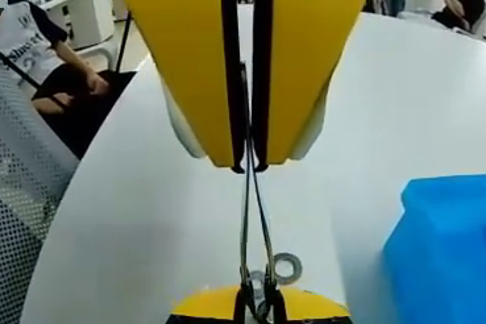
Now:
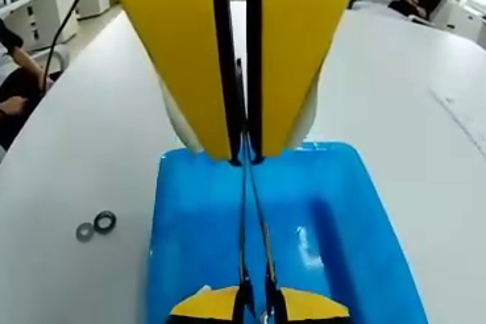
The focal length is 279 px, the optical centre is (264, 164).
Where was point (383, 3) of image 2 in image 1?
[426, 14]
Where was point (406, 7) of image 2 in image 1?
[451, 19]
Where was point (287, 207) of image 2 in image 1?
[471, 236]
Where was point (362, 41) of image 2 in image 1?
[449, 58]
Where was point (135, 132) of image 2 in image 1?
hidden
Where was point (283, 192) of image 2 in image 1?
[472, 222]
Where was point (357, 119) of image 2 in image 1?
[484, 143]
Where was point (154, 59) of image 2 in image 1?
on the gripper
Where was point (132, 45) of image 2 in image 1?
hidden
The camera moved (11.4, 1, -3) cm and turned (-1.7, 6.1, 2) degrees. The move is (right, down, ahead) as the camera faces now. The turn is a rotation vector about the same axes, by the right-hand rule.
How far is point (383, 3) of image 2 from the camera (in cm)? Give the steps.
Same point in image 1: (426, 14)
Lens distortion: too large to triangulate
Depth by eye ~ 200.9 cm
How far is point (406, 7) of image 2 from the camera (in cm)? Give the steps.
Same point in image 1: (451, 19)
Lens distortion: too large to triangulate
Depth by eye ~ 181.9 cm
